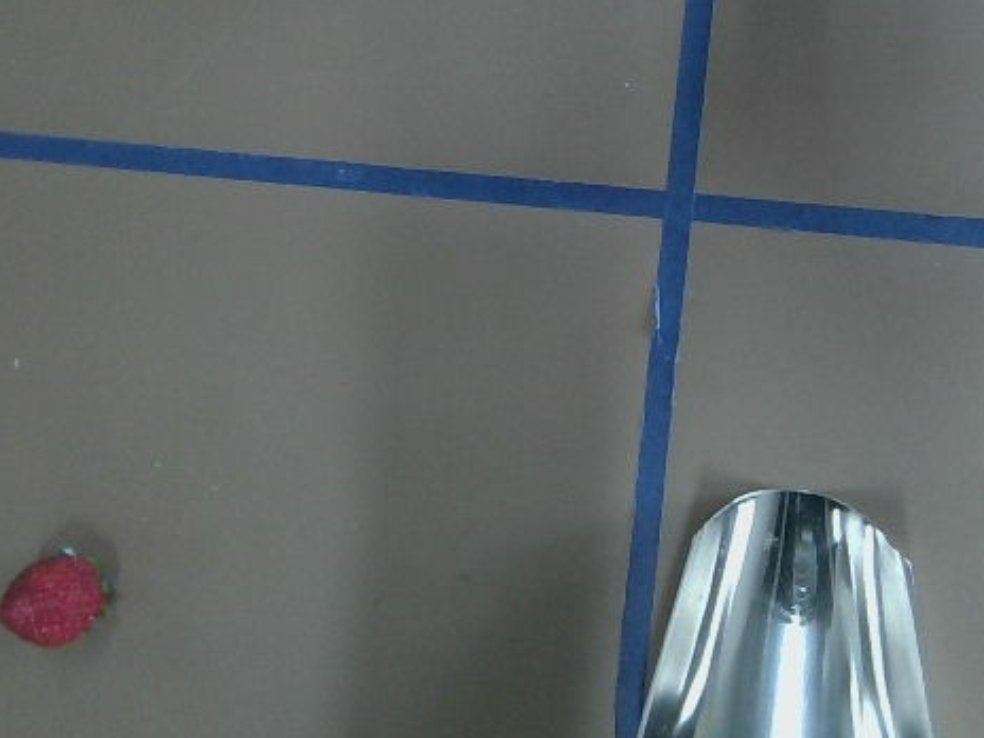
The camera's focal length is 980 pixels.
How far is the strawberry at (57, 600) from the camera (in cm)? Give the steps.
Actual size ≈ 3.1 cm
Endpoints: (25, 568), (88, 631)
Apparent size = √((88 - 25)² + (631 - 568)²) = 89 px
Depth = focal length · actual size / apparent size = 980 · 3.1 / 89 = 34.1 cm
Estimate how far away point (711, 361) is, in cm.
33.9
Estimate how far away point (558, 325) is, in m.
0.345
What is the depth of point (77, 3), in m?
0.366
